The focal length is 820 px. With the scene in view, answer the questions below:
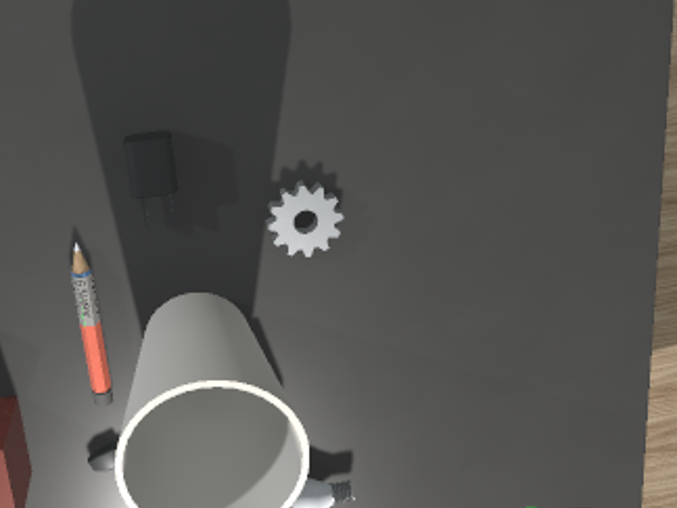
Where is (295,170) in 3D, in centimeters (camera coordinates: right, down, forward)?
(-2.1, -4.0, 40.4)

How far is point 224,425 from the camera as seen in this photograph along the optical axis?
0.40 meters

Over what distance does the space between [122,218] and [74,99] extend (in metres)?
0.06

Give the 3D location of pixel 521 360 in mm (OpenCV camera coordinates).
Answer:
(99, 59, 473)

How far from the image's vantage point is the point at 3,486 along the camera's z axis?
37.8cm

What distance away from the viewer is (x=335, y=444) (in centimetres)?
46.9

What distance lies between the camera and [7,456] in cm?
37.9

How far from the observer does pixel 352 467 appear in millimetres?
478

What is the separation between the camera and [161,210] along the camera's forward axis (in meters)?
0.40

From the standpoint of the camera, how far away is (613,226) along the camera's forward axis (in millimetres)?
453

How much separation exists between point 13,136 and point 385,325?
0.21 meters

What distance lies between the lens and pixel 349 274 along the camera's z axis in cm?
43.1
